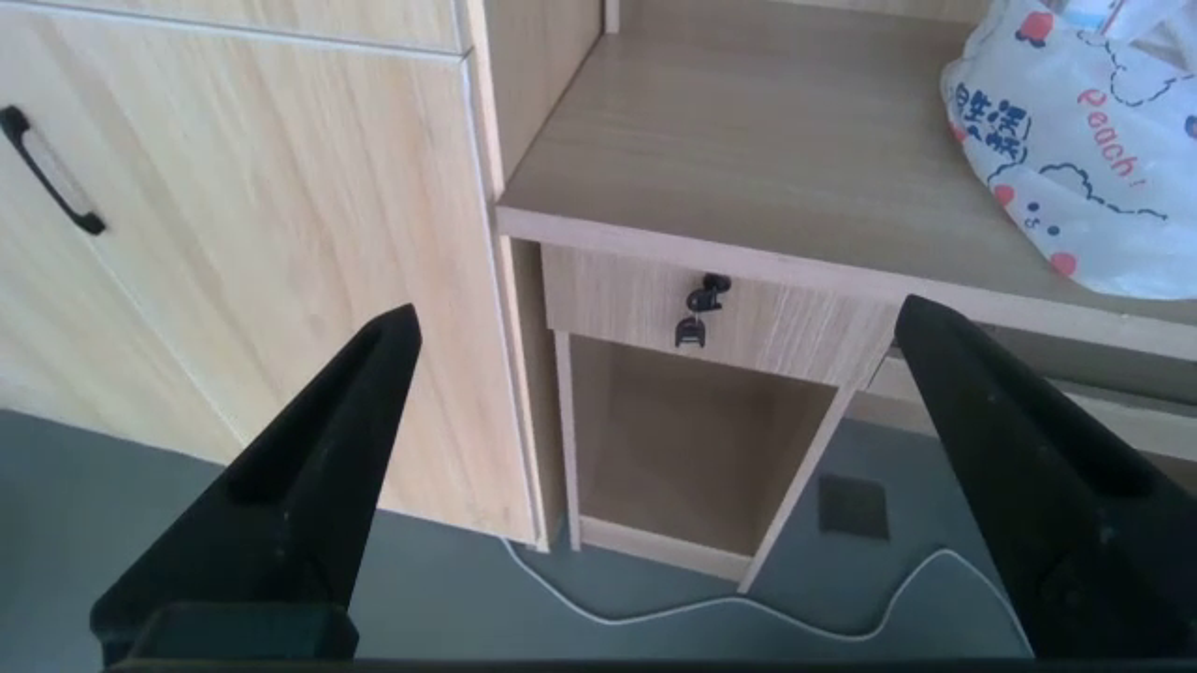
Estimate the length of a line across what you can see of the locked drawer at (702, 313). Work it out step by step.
Physical size ≈ 28.5 cm
Edges: (545, 283), (884, 349)
Size in pixels = sqrt((884 - 545)^2 + (349 - 283)^2) = 345 px
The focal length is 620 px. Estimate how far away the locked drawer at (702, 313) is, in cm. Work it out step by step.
Depth = focal length * physical size / size in pixels = 620 * 28.5 / 345 = 51.2 cm
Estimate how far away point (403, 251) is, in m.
0.527
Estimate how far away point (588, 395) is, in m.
0.769
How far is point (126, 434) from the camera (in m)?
1.031
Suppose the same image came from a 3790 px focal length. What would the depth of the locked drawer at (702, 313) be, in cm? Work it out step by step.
Depth = focal length * physical size / size in pixels = 3790 * 28.5 / 345 = 313.1 cm
